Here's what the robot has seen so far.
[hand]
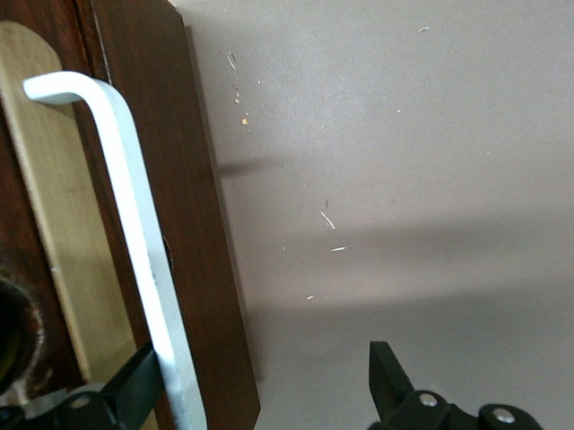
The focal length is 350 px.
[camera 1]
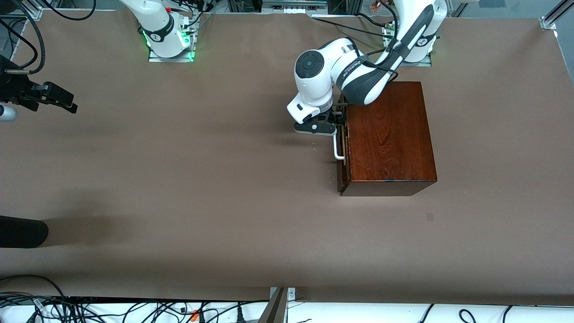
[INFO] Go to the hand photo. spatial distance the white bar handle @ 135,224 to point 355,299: 0.195 meters
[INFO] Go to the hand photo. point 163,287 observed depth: 0.134 meters
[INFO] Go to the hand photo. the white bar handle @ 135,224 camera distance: 0.126 meters
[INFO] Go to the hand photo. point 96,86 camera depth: 0.121 meters
